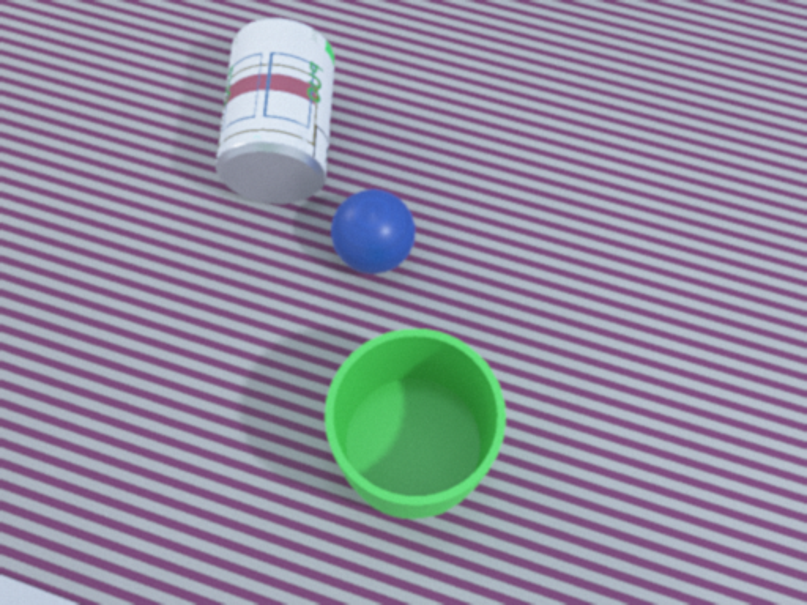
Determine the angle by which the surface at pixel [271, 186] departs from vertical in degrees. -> approx. 0°
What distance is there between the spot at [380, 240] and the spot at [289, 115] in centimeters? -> approx. 10.3 centimetres
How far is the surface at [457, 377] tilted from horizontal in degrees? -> approx. 87°
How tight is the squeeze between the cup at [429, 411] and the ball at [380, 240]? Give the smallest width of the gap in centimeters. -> approx. 6.4 centimetres
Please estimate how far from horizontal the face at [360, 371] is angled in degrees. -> approx. 88°
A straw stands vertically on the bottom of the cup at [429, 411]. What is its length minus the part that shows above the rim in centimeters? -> approx. 7.1 centimetres
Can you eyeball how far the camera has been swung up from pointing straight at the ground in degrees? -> approx. 23°
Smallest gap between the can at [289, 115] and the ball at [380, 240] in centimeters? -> approx. 2.3 centimetres
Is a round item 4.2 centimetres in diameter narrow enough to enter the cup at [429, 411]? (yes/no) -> yes
